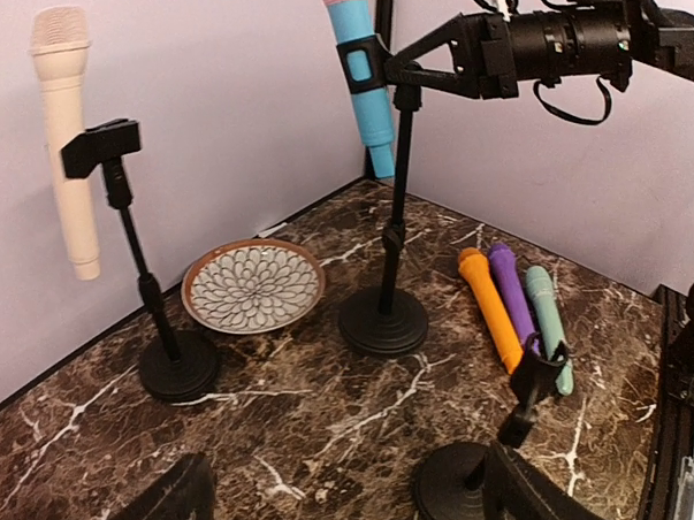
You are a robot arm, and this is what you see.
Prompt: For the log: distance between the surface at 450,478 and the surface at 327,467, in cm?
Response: 12.8 cm

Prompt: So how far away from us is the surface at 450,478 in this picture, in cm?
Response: 35.1 cm

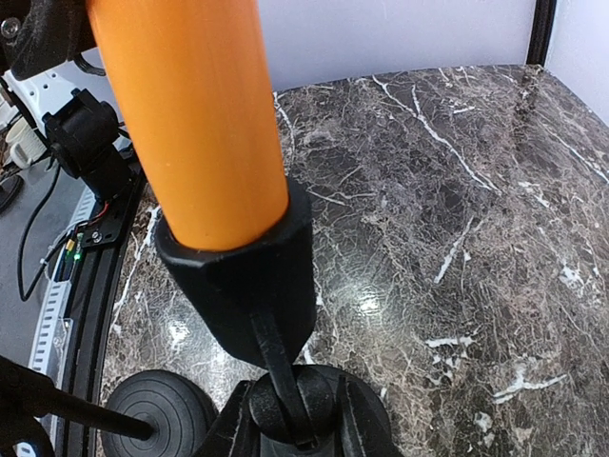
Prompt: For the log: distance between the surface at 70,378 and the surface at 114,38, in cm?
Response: 34.8 cm

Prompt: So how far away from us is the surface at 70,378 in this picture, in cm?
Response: 25.8 cm

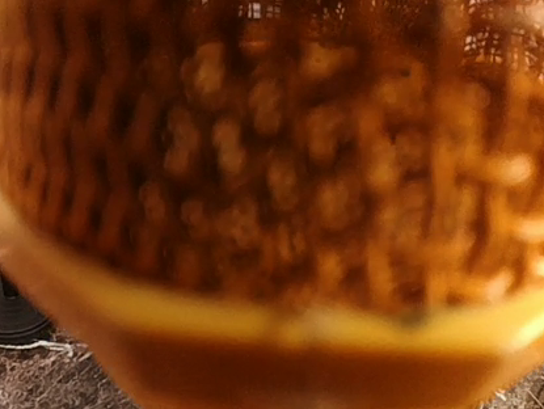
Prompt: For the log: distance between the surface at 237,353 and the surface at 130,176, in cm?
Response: 2.1 cm

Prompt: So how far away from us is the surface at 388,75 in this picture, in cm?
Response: 4.0 cm

